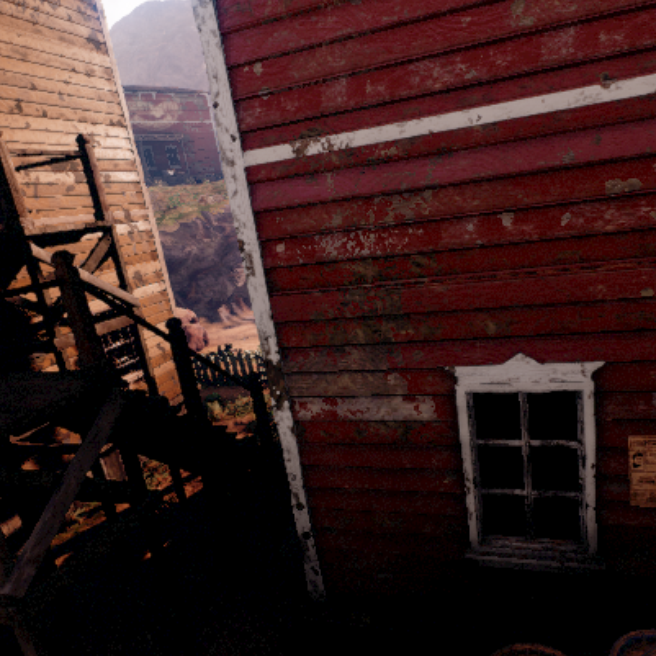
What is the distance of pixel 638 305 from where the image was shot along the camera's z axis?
10.7 ft

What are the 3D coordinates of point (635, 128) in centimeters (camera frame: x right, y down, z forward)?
(182, -118, 303)

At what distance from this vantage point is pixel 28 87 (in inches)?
362

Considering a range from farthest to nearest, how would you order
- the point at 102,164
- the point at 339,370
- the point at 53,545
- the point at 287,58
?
the point at 102,164 → the point at 53,545 → the point at 339,370 → the point at 287,58

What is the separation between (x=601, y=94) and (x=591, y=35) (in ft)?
1.07

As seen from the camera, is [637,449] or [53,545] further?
[53,545]

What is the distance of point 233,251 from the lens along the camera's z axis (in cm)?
2709

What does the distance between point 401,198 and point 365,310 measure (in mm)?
846

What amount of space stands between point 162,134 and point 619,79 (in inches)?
1611

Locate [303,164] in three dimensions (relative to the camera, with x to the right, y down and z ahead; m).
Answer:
(-0.16, -1.16, 3.83)

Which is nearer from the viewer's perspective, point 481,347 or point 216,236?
point 481,347

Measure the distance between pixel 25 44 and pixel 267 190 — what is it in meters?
7.76

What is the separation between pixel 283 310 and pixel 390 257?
0.97 meters

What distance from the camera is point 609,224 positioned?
320 centimetres

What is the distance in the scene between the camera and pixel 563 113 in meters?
3.15

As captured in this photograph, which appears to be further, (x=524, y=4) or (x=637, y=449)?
(x=637, y=449)

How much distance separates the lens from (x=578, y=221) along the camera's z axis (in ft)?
10.7

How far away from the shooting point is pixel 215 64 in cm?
385

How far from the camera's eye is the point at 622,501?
3623 mm

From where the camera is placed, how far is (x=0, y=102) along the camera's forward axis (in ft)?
28.7

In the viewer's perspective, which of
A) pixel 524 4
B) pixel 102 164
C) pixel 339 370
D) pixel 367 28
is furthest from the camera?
pixel 102 164

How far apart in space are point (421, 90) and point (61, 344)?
18.5ft

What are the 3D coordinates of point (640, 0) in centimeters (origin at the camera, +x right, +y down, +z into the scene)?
(173, -180, 287)
